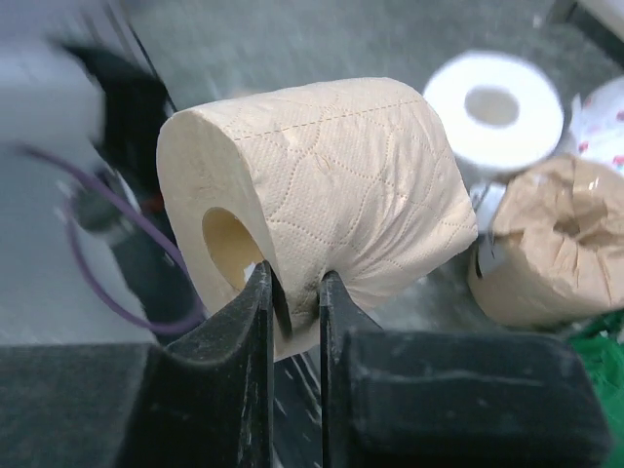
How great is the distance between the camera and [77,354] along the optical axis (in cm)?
3.3

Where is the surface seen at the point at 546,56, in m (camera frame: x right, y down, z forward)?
(0.267, -0.206, 0.446)

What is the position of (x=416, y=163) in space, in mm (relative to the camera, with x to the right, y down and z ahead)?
(37, -26, 144)

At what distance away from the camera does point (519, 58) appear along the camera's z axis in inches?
17.64

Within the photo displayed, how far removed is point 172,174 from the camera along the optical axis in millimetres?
167

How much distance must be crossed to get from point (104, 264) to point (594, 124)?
47.4 centimetres

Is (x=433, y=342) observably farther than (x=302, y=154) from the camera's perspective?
No

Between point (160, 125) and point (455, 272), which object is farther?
point (455, 272)

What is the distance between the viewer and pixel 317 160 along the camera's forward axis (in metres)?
0.127

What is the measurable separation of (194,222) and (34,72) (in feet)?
0.608

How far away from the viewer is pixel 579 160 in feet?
0.883

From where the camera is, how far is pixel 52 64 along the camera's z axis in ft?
0.865

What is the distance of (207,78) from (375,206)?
415 mm

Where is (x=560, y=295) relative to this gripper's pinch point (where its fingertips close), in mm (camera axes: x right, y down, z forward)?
(150, 23, 82)

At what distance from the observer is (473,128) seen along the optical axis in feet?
0.951

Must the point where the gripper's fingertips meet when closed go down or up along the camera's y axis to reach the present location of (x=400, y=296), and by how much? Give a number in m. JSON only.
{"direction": "down", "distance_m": 0.046}

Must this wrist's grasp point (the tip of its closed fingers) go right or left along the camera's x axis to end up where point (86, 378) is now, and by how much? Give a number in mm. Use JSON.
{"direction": "left", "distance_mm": 17}

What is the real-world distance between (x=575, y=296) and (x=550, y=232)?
4.6 centimetres

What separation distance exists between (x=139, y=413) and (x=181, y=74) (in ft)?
1.703

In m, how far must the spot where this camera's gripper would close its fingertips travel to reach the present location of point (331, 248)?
0.026

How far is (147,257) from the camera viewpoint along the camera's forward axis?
39.3 cm

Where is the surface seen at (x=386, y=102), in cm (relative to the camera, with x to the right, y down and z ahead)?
(2.6, -4.9, 14.6)

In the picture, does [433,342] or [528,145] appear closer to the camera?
[433,342]

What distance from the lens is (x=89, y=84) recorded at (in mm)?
276

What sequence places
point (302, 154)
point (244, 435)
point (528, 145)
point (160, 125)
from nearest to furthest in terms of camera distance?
point (244, 435) < point (302, 154) < point (528, 145) < point (160, 125)

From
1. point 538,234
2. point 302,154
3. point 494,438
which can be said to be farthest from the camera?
point 538,234
